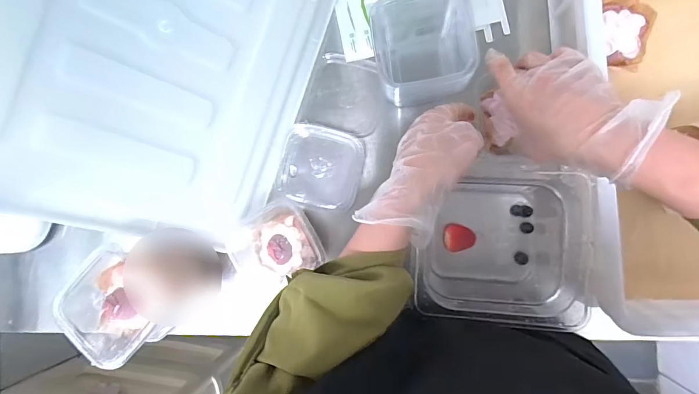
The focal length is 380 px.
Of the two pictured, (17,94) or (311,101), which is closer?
(17,94)

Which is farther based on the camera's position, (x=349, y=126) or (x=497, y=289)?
(x=349, y=126)

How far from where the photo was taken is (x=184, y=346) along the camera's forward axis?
0.919 meters

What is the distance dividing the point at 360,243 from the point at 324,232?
210mm

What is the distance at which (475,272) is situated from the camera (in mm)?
470

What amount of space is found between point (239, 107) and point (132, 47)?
0.119m

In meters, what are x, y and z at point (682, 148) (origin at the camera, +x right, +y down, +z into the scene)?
(0.236, -0.034, 0.270)

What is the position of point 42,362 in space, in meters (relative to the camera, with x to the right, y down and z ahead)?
(-0.723, 0.390, 0.894)

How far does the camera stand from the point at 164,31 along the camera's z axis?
39.2cm

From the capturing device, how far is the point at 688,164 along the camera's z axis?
0.864ft

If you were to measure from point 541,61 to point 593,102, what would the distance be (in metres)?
0.068

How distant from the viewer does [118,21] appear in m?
0.367

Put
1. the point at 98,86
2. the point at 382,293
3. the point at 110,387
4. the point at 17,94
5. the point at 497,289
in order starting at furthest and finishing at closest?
the point at 110,387 > the point at 497,289 > the point at 98,86 > the point at 17,94 > the point at 382,293

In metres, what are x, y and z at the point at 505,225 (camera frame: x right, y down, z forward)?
(0.193, 0.036, 0.470)

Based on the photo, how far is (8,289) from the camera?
2.886 ft

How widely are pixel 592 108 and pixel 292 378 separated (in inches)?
12.15

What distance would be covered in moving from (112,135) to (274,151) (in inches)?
6.92

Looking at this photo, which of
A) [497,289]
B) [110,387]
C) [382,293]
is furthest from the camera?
[110,387]

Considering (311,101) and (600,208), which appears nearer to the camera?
(600,208)

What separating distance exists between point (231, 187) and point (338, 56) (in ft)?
0.705

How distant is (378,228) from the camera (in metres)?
0.306

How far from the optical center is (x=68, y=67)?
354mm

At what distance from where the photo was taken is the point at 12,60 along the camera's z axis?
1.054ft
